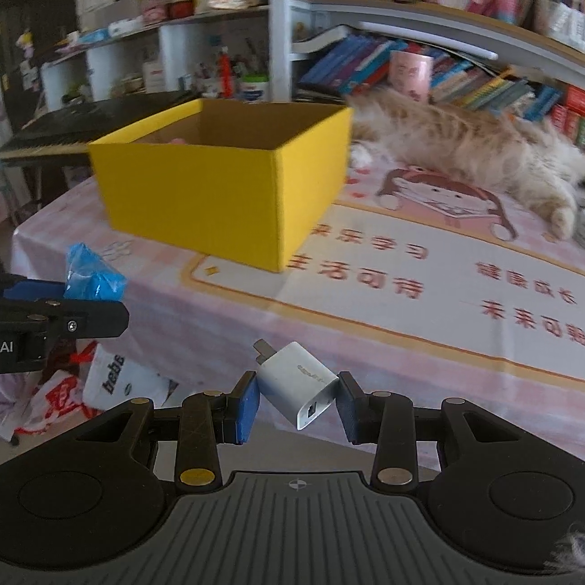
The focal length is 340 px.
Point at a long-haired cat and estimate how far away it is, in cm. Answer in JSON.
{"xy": [516, 157], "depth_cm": 42.6}
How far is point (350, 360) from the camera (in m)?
0.249
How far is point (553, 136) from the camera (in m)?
0.435
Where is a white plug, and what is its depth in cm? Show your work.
Location: (294, 380)
Opposite edges: (268, 399), (311, 355)
Apparent size = sqrt((311 - 268)^2 + (399 - 355)^2) = 62 px
Real size ≈ 2.5 cm
Depth = focal length * real size / apparent size = 340 * 2.5 / 62 = 13.7 cm
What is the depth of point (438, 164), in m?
0.497
